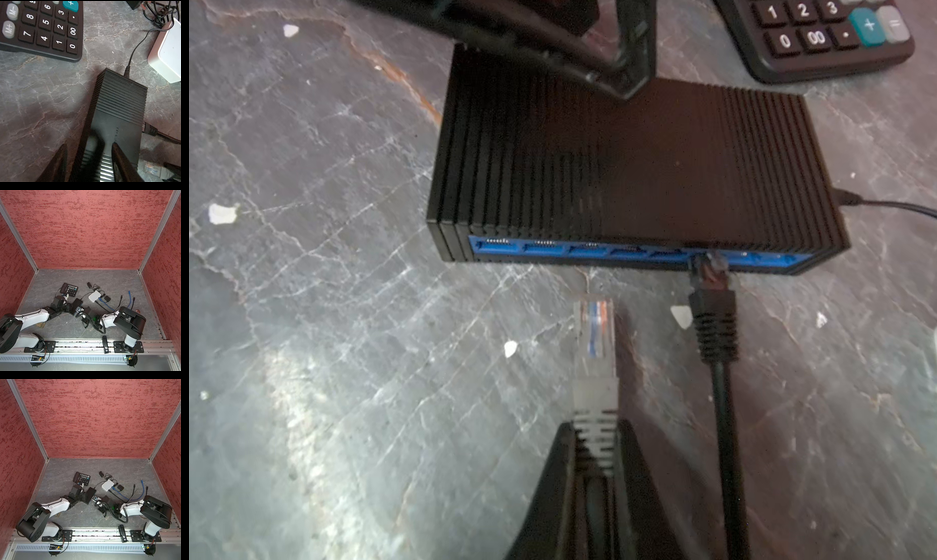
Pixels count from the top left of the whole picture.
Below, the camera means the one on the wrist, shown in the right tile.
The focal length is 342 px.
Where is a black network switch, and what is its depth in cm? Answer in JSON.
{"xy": [634, 164], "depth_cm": 11.6}
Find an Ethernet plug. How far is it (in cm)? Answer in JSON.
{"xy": [593, 337], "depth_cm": 9.5}
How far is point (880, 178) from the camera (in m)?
0.175
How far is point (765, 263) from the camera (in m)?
0.131
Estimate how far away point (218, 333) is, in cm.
9.9
